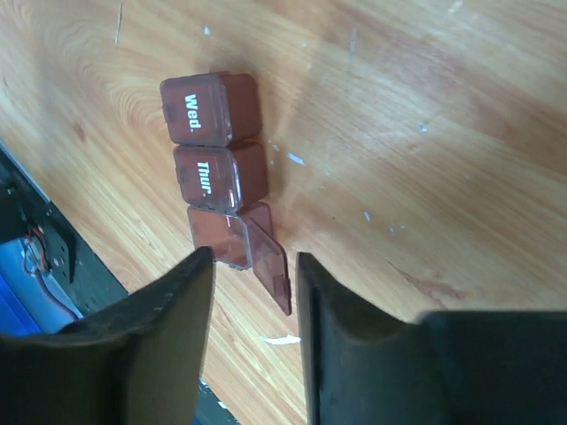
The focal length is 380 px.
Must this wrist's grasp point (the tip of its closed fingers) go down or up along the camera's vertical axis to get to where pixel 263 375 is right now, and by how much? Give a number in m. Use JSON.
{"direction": "down", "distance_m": 0.085}

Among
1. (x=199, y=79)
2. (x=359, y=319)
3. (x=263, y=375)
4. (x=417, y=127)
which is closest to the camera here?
(x=359, y=319)

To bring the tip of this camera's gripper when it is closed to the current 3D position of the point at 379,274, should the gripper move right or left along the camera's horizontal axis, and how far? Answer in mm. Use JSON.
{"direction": "right", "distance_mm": 50}

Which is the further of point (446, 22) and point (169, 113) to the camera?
point (169, 113)

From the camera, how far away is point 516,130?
0.358ft

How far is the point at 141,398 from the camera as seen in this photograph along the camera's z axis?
0.236 feet

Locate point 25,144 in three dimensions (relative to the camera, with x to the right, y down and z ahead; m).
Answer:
(-0.251, -0.066, 0.357)

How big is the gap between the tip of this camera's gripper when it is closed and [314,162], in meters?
0.045

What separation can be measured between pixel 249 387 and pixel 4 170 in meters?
0.355

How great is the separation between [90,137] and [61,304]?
264 mm

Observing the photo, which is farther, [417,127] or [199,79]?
[199,79]

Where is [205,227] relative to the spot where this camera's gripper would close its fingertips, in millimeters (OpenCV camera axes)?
(-25, -10, 29)

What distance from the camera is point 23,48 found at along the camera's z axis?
0.943 ft

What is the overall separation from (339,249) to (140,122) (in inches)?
5.61

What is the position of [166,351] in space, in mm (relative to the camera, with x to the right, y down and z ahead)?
(-28, 33, 88)

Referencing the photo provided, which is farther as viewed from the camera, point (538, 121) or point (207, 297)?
point (207, 297)

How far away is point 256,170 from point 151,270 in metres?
0.158

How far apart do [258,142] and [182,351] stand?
0.097m

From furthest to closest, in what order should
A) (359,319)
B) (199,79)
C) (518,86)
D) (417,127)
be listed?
(199,79) → (417,127) → (518,86) → (359,319)

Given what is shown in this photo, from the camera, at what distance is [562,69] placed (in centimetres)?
9.8

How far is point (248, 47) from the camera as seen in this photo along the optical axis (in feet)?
0.511

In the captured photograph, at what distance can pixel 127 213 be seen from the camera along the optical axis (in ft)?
0.897

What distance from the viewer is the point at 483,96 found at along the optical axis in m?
0.111

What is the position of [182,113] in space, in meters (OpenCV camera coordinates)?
(-0.043, -0.042, 0.159)

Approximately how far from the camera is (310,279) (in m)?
0.107

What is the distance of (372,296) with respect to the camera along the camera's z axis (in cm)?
16.2

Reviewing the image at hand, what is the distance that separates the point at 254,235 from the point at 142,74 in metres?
0.118
